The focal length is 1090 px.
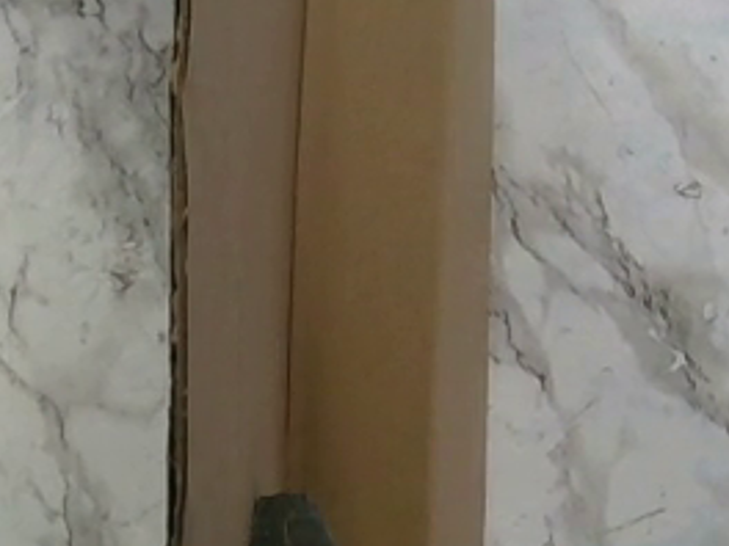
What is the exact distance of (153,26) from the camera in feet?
1.24

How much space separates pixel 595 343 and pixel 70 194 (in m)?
0.18

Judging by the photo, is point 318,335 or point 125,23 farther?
point 125,23

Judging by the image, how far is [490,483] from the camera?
342 millimetres

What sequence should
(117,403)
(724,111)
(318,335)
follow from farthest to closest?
(724,111), (117,403), (318,335)

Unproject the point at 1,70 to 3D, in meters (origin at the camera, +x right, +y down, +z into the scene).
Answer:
(-0.124, -0.069, 0.372)

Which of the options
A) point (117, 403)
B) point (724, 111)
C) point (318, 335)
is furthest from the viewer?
point (724, 111)

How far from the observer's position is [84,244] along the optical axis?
358 mm

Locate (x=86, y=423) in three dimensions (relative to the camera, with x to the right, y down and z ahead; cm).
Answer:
(-8.9, 4.8, 34.3)

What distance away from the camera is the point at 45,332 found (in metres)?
0.35

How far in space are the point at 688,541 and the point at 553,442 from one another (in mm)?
52

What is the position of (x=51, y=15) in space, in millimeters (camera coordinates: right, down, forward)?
(-108, -88, 378)

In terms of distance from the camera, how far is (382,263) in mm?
219

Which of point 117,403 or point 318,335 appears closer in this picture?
point 318,335

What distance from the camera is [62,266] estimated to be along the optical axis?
35.6cm

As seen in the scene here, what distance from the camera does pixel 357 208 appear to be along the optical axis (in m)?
0.22

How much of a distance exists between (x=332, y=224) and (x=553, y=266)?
0.519 feet

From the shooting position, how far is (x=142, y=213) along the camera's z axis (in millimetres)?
361

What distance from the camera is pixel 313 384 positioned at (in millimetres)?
211

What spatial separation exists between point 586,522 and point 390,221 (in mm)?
162

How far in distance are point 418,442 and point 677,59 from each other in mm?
220

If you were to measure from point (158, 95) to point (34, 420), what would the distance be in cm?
11.7
